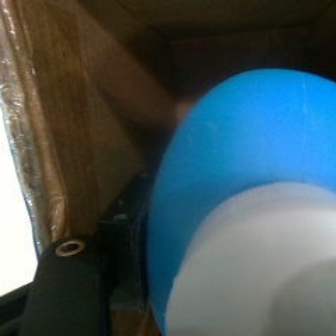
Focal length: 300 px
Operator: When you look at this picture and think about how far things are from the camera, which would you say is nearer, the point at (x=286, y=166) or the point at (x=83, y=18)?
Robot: point at (x=286, y=166)
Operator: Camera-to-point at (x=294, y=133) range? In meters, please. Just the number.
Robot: 0.066
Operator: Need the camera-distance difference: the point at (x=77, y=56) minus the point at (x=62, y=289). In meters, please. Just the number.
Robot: 0.024
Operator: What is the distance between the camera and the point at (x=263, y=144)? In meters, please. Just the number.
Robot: 0.067
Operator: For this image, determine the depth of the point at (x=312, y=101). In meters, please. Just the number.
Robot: 0.067
